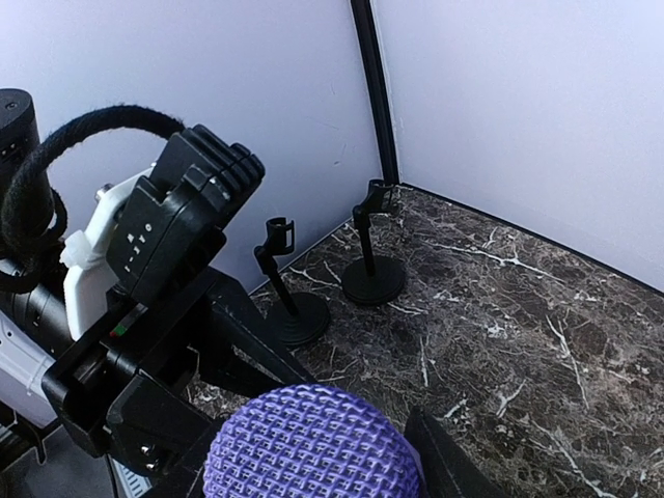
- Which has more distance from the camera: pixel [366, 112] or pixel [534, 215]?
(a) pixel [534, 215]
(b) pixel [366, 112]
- b
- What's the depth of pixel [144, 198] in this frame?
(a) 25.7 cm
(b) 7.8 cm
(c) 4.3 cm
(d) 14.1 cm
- b
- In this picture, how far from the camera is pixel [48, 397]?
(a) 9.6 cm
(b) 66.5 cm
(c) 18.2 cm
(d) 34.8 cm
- a
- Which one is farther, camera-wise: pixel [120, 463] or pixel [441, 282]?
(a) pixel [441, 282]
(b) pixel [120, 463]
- a
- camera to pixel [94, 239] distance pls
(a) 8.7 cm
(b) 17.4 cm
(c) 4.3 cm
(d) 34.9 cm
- a
